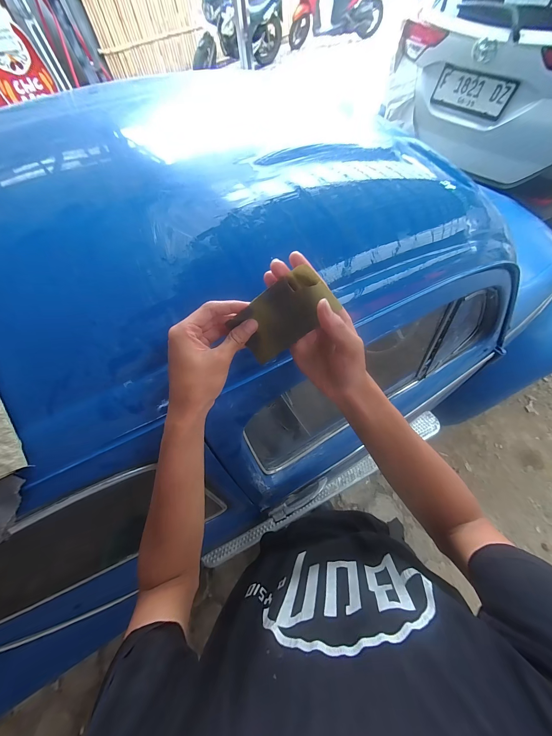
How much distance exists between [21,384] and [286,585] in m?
0.39

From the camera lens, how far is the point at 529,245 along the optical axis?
3.744ft

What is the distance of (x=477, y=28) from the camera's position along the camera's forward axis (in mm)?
1367

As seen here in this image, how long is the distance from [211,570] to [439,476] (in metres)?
1.36

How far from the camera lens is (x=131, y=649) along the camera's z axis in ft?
0.75

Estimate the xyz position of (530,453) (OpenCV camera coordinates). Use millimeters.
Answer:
(1405, 474, 1439)

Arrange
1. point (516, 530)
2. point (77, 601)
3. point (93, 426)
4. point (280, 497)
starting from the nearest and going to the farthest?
point (93, 426), point (280, 497), point (77, 601), point (516, 530)

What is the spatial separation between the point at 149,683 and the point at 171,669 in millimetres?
18

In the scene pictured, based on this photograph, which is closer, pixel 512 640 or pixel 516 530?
pixel 512 640

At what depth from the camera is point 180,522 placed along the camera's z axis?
307mm

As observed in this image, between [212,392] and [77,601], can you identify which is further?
[77,601]

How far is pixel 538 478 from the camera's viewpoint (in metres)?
1.36

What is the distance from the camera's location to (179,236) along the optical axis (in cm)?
34.6

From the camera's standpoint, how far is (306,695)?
0.589 feet

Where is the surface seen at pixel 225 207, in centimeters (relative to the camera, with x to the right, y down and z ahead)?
(-7.2, -22.6, 36.7)

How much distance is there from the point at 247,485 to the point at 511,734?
0.42 metres

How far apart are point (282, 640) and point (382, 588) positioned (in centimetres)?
12.7

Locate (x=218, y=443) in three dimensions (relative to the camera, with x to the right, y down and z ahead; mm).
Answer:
(-85, 111, 386)

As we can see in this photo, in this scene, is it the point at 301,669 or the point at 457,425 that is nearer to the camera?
the point at 301,669

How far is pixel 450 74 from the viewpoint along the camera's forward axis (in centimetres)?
150.8

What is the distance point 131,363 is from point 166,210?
0.708 ft

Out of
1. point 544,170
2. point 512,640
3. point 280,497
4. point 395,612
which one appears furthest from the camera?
point 544,170

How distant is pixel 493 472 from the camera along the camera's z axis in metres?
1.42
